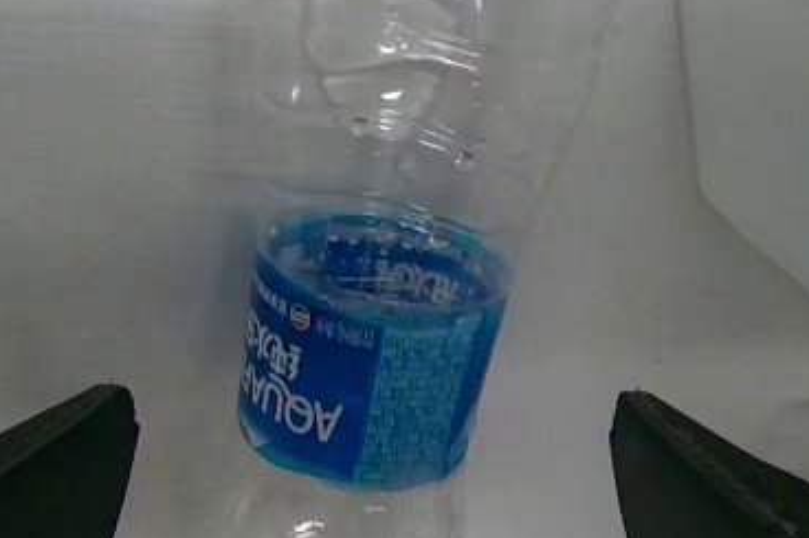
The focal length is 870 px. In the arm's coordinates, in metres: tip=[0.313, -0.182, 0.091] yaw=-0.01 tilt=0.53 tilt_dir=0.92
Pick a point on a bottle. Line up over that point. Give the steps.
Bottle: pixel (431, 7)
Where the gripper would land: (337, 354)
Error right in the picture ≈ 0.039 m
Error up in the picture ≈ 0.055 m
Picture right, in the arm's axes = (cos(yaw), sin(yaw)) = (cos(-0.01), sin(-0.01)) = (1.000, -0.010)
Picture up, in the arm's axes = (-sin(yaw), cos(yaw)) = (0.010, 1.000)
Move = error right × picture right + error up × picture up = 0.039 × (1.000, -0.010) + 0.055 × (0.010, 1.000) = (0.040, 0.055) m
Goal = tip + move = (0.313, -0.182) + (0.040, 0.055) = (0.353, -0.127) m
Distance to move = √(0.040² + 0.055²) = 0.068 m
Already lined up (within 0.02 m)? 0.068 ≥ 0.02, so no
